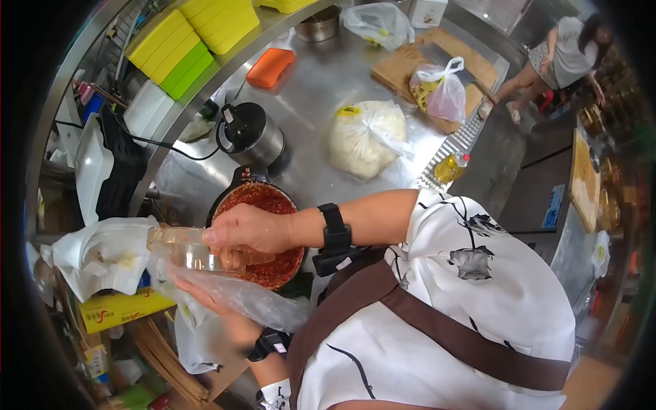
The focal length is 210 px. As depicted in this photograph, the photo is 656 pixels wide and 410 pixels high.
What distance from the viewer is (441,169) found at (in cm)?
136.9

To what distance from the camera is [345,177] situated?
22.37 inches

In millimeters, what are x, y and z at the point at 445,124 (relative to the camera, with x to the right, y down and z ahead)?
(295, -251, 558)

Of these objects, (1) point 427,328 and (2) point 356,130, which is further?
(2) point 356,130

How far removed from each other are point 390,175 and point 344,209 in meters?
0.33

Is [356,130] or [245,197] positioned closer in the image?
[245,197]

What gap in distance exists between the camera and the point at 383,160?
509 mm

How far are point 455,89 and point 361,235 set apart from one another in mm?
507

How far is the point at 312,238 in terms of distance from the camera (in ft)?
0.86

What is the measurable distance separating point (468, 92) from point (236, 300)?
2.875 feet

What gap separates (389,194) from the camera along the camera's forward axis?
0.28m

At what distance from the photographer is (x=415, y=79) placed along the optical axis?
1.703ft

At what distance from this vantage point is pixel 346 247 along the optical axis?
29.5 centimetres

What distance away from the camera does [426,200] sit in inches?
10.67

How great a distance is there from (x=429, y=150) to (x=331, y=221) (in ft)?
1.49

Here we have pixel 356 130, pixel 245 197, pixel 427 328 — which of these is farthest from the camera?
pixel 356 130

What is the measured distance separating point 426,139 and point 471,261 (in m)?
0.51

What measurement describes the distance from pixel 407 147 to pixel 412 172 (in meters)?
0.15

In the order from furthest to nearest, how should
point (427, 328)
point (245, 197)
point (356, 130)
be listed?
point (356, 130) > point (245, 197) > point (427, 328)

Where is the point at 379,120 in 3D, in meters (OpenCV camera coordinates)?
(0.077, -0.214, 0.485)

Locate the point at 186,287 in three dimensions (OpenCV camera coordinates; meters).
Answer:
(-0.243, 0.121, 0.230)

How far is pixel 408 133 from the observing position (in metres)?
0.57
